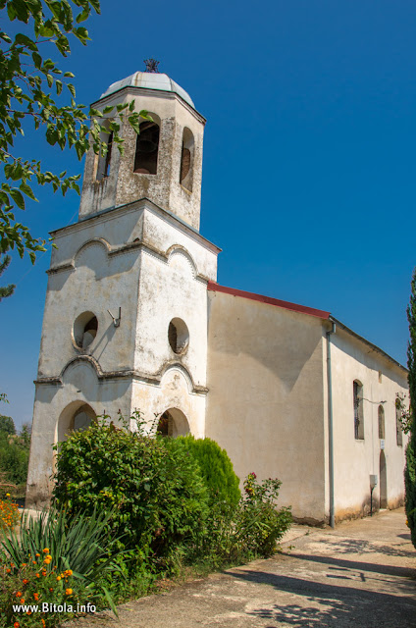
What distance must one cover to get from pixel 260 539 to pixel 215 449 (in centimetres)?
247

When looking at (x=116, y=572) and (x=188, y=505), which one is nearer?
(x=116, y=572)

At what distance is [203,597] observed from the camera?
5.90m

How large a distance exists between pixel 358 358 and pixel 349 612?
1064 centimetres

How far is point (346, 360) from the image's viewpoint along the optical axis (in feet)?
47.0

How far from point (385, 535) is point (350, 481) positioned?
2228 millimetres

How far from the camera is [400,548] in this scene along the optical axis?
32.0ft

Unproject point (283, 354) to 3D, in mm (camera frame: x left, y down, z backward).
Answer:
(-2012, 1091, -13117)

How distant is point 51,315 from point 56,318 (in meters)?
0.24

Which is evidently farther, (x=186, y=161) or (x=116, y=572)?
(x=186, y=161)

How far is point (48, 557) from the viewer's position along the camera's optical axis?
462 centimetres

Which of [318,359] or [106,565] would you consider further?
[318,359]

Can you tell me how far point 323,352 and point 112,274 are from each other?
5.90m

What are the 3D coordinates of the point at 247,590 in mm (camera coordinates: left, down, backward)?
(-506, 3517, -6230)

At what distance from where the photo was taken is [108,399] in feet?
39.5

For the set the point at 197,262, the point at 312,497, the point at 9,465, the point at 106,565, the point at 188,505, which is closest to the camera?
the point at 106,565

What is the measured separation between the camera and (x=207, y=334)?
14602mm

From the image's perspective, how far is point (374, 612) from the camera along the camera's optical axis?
18.2 ft

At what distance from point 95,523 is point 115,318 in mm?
7172

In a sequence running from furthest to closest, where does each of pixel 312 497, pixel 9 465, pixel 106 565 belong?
1. pixel 9 465
2. pixel 312 497
3. pixel 106 565

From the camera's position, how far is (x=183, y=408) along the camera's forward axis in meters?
13.2

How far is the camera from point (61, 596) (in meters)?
4.60

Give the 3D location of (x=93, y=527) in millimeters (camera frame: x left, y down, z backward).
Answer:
(1350, 2520, -5777)
